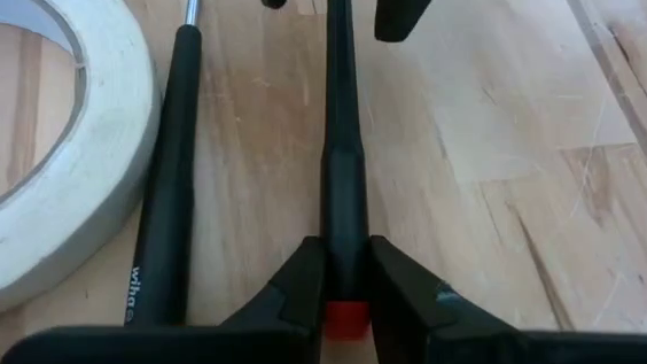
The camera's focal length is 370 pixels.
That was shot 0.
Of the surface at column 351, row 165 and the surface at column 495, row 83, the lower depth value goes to the surface at column 351, row 165.
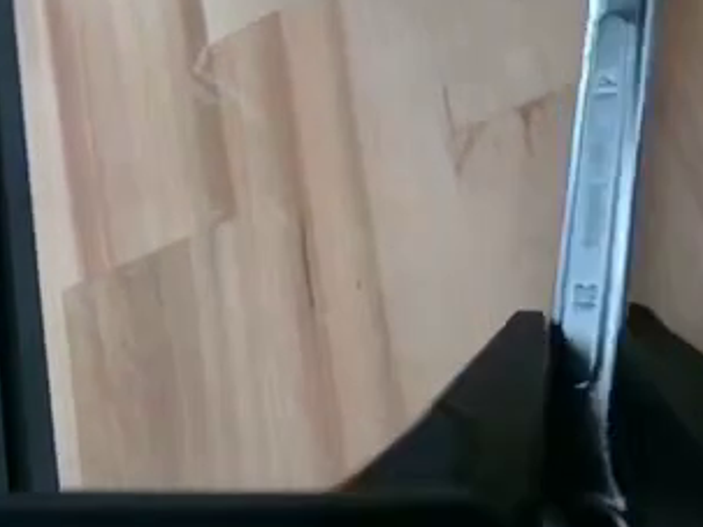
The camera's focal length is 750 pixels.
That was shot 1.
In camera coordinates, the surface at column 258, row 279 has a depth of 11.4 cm.
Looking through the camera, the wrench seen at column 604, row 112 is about 8.6 cm away.
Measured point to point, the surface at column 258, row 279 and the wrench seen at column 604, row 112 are 5.5 cm apart.
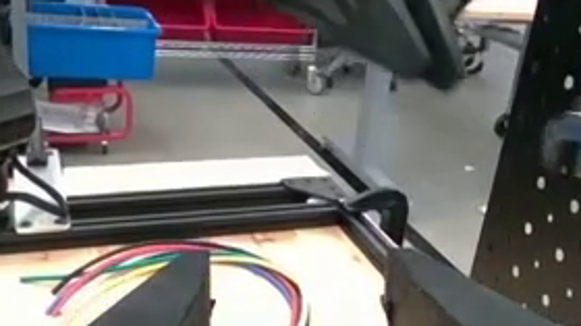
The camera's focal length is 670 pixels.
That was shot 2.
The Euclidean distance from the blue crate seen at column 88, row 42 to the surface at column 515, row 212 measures 235.1 cm.
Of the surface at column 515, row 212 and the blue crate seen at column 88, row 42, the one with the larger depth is the blue crate seen at column 88, row 42.
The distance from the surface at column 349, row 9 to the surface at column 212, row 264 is 39.7 cm.
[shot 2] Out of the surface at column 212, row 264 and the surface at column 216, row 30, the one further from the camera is the surface at column 216, row 30.
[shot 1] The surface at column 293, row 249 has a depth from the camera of 11.1 cm.
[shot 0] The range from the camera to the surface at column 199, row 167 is 11.1 cm.
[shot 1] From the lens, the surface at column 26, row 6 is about 14.5 cm away.
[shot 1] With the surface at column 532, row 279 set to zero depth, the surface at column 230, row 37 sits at 2.9 cm.
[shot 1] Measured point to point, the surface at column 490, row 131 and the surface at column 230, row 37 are 4.7 cm apart.
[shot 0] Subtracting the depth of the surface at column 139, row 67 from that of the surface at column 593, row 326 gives 2.7 cm.
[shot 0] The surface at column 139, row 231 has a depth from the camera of 9.4 cm.
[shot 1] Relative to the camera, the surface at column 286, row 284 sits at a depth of 11.1 cm.
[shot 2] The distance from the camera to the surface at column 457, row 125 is 350.4 cm.
